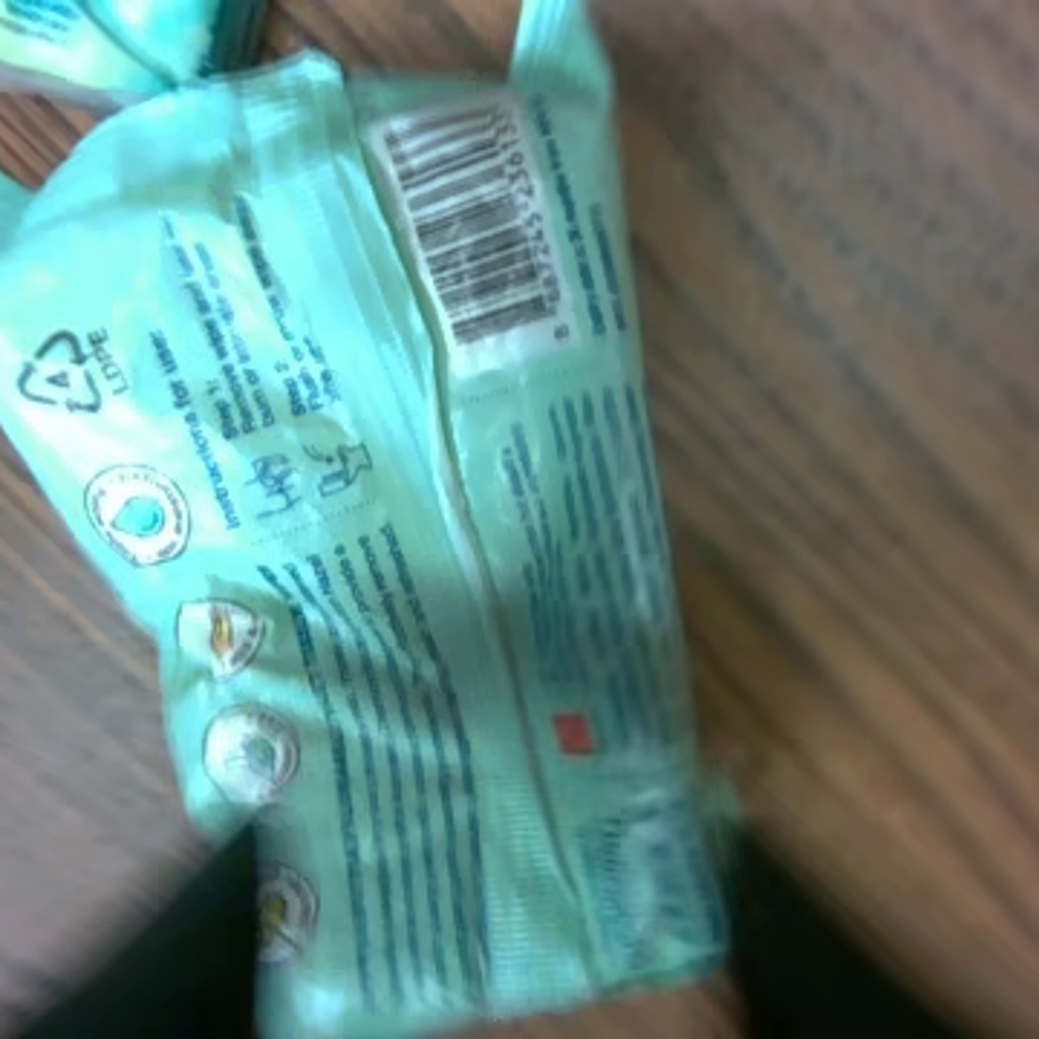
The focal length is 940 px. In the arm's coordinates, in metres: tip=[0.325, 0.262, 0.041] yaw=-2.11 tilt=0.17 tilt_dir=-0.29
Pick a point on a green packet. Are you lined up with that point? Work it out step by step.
Green packet: at (292, 313)
Spot straight below the gripper: (518, 858)
Error right in the picture ~ -0.021 m
Error up in the picture ~ 0.054 m
Picture right, in the arm's axes = (cos(yaw), sin(yaw)) = (cos(-2.11), sin(-2.11)) = (-0.513, -0.858)
Picture up, in the arm's axes = (-sin(yaw), cos(yaw)) = (0.858, -0.513)
Move = error right * picture right + error up * picture up = -0.021 * (-0.513, -0.858) + 0.054 * (0.858, -0.513) = (0.057, -0.010) m
Target = tip + move = (0.325, 0.262) + (0.057, -0.010) = (0.382, 0.252) m
Distance to move = sqrt(0.057**2 + (-0.010)**2) = 0.058 m
Lined up (within 0.02 m)? 0.058 >= 0.02, so no
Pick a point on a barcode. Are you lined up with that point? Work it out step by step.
Barcode: at (460, 168)
Spot straight below the gripper: (518, 858)
Error right in the picture ~ -0.006 m
Error up in the picture ~ 0.066 m
Picture right, in the arm's axes = (cos(yaw), sin(yaw)) = (cos(-2.11), sin(-2.11)) = (-0.513, -0.858)
Picture up, in the arm's axes = (-sin(yaw), cos(yaw)) = (0.858, -0.513)
Move = error right * picture right + error up * picture up = -0.006 * (-0.513, -0.858) + 0.066 * (0.858, -0.513) = (0.060, -0.029) m
Target = tip + move = (0.325, 0.262) + (0.060, -0.029) = (0.385, 0.233) m
Distance to move = sqrt(0.060**2 + (-0.029)**2) = 0.067 m
Lined up (within 0.02 m)? 0.067 >= 0.02, so no
